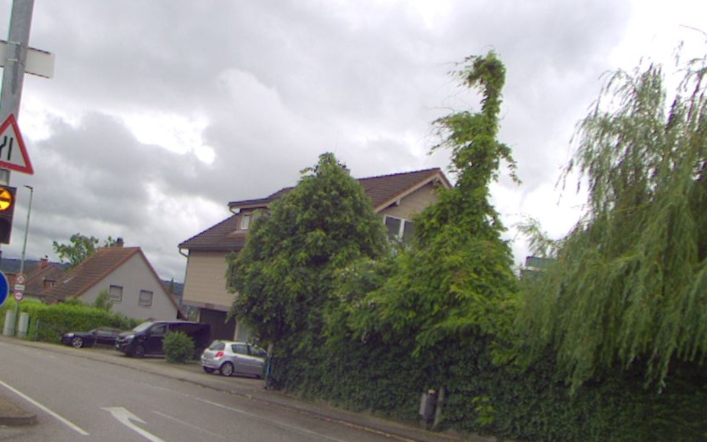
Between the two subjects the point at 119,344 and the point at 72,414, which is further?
the point at 119,344

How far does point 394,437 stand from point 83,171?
10840mm

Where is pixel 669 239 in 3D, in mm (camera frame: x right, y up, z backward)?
(4985, -352, -14147)

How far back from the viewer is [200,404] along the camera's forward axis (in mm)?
19512

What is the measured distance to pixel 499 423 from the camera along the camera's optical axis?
18997mm

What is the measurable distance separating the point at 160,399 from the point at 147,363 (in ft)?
64.4

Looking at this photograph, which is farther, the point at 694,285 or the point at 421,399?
the point at 421,399

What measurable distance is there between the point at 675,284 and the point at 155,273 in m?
47.0

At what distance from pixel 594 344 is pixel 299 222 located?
1392 cm

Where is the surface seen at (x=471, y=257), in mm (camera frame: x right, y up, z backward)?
(2707, -863, -19950)

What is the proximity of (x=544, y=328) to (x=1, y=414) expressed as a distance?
10091 mm

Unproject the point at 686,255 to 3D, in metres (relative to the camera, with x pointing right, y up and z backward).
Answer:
(5.31, -0.61, -14.26)

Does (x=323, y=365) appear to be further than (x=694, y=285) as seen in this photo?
Yes

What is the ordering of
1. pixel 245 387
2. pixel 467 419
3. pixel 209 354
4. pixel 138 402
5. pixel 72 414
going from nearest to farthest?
pixel 72 414
pixel 138 402
pixel 467 419
pixel 245 387
pixel 209 354

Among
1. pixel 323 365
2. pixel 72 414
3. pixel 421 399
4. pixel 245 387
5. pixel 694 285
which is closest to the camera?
pixel 72 414

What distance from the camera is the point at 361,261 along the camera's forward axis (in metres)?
27.0

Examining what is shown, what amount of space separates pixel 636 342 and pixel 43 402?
32.8 feet

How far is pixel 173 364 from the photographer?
1498 inches

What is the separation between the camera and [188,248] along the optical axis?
45.8 meters

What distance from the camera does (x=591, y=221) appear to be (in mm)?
14914

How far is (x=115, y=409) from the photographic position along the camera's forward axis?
1477 centimetres

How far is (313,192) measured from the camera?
27.7 metres

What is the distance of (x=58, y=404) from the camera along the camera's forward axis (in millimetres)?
13875
